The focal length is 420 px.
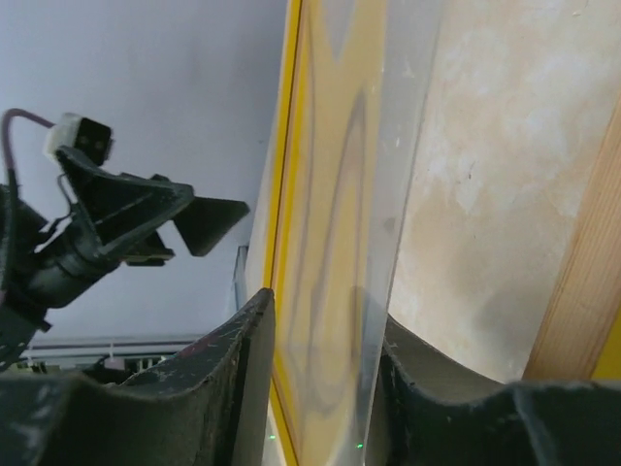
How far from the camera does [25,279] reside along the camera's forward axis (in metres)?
0.393

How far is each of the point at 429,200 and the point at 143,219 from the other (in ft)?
0.788

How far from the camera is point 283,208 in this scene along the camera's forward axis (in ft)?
1.299

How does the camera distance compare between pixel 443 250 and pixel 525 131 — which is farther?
pixel 443 250

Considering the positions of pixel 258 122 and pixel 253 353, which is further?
pixel 258 122

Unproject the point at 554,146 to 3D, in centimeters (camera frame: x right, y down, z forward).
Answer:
(6.7, -2.4, 11.3)

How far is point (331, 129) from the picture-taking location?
0.957 ft

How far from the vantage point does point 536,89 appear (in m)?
0.120

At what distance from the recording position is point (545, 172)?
4.55 inches

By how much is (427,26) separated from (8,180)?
1.263 ft

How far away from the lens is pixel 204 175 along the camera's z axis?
0.599 meters

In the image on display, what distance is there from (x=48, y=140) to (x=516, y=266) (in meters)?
0.408

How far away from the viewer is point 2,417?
0.104 feet

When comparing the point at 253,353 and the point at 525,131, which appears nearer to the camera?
the point at 253,353

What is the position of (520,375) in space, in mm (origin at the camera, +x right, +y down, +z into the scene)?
(62, 42, 121)

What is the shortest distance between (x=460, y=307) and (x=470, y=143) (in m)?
0.059

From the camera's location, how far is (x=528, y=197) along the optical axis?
122 millimetres

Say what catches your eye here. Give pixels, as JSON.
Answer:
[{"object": "clear sheet", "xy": [330, 194]}]
